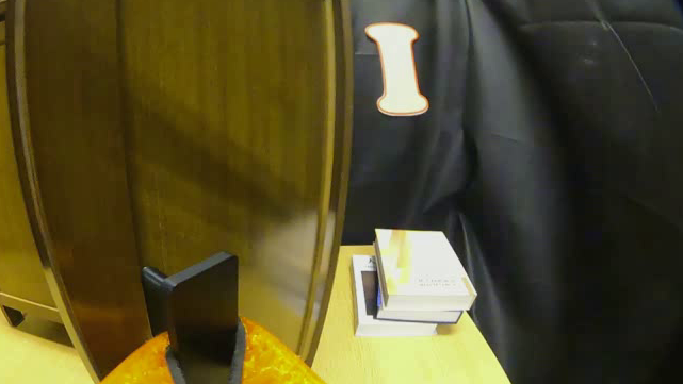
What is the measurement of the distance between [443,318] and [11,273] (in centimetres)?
43.3

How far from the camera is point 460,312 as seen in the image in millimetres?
331

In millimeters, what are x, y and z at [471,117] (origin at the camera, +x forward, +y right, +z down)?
(629, 268, -155)

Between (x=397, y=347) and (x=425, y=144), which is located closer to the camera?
(x=397, y=347)

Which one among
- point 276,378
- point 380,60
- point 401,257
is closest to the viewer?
point 276,378

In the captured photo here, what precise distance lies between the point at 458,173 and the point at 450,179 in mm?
22

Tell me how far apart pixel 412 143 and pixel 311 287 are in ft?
1.560

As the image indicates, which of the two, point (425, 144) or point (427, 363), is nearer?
point (427, 363)

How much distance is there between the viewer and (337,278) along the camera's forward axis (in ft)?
1.525

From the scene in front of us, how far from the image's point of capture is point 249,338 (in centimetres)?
11.6

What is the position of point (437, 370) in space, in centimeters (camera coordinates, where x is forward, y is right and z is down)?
(29.2, 11.5, 19.5)

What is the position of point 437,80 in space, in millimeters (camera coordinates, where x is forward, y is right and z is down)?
(616, 202, -232)

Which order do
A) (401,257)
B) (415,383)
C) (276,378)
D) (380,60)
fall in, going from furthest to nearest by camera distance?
(380,60) > (401,257) > (415,383) > (276,378)

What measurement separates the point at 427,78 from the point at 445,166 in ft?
0.628

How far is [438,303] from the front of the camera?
1.084ft

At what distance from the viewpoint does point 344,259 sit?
1.722 ft

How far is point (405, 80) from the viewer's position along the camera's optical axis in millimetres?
594

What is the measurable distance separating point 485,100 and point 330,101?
534 millimetres

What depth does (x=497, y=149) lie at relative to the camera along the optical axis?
1.951ft

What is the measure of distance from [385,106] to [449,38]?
22.7cm

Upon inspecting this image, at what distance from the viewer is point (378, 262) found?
425 mm

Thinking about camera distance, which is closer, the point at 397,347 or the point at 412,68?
the point at 397,347

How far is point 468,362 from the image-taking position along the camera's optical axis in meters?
0.301
